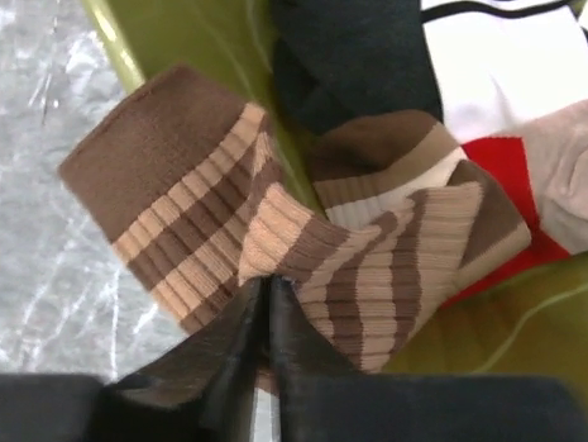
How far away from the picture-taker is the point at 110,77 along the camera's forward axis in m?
0.339

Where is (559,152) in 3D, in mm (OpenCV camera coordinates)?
(123, -32, 231)

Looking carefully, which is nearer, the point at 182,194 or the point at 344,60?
the point at 182,194

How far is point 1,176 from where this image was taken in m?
0.370

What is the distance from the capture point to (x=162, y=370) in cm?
7.9

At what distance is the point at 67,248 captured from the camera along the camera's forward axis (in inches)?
14.37

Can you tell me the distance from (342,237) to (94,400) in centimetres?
12.4

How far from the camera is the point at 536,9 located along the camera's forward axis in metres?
0.241

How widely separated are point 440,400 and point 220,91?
140mm

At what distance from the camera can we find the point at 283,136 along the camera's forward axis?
10.69 inches

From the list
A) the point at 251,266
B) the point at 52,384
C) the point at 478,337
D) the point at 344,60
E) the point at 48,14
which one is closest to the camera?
the point at 52,384

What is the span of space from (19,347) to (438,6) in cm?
38.3

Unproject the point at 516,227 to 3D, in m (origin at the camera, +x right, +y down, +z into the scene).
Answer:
(0.090, 0.003, 0.202)

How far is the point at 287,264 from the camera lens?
0.144m

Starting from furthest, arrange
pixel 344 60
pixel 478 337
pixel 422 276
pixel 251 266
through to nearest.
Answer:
pixel 344 60, pixel 478 337, pixel 422 276, pixel 251 266

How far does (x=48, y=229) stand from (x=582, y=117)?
34.8 cm

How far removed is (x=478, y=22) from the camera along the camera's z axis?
0.238 metres

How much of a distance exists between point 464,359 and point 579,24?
0.165 m

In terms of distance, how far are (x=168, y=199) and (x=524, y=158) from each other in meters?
0.173

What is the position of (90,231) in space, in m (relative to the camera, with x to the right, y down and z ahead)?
(-0.149, 0.007, 0.359)

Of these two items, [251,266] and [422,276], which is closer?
[251,266]

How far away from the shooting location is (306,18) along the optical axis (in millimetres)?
259
